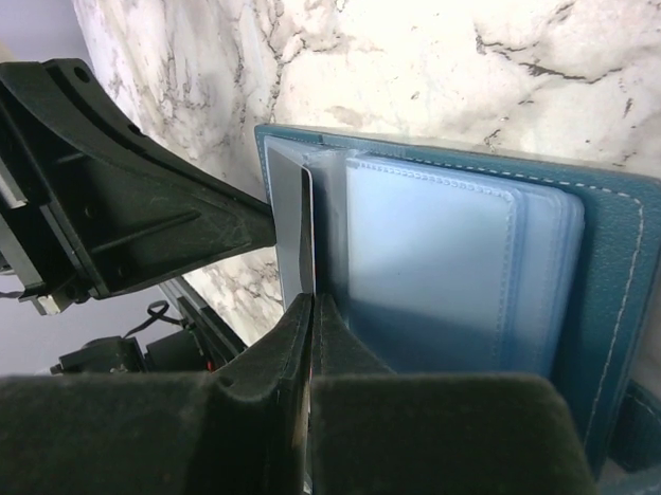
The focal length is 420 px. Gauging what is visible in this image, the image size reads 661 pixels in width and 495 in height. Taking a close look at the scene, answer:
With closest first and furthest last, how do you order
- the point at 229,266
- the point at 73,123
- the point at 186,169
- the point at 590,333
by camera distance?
the point at 590,333 < the point at 73,123 < the point at 186,169 < the point at 229,266

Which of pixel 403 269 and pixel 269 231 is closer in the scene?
pixel 403 269

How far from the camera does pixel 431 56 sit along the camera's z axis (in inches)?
3.88

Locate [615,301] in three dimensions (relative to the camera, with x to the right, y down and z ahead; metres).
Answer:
(0.053, 0.010, 0.076)

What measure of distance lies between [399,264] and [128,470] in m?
0.092

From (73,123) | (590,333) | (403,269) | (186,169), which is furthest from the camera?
(186,169)

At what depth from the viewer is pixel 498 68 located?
0.085m

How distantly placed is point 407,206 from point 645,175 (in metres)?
0.050

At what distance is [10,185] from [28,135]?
20mm

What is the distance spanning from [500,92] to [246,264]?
8.43 inches

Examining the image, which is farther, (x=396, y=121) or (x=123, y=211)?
(x=123, y=211)

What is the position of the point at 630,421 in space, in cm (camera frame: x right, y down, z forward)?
(6.0, 3.5, 8.2)

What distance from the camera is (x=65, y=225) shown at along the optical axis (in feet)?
0.565

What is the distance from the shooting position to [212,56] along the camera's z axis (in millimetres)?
208

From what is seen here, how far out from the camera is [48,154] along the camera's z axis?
0.165 meters

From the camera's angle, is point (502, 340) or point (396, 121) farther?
point (396, 121)

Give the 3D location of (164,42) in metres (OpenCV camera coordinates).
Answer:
(-0.107, -0.133, 0.268)

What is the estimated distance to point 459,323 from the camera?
0.338ft

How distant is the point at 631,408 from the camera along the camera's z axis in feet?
0.267

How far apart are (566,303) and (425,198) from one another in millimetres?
38

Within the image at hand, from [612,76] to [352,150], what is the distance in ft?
0.231

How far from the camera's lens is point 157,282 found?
0.624ft

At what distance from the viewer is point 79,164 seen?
0.173 meters
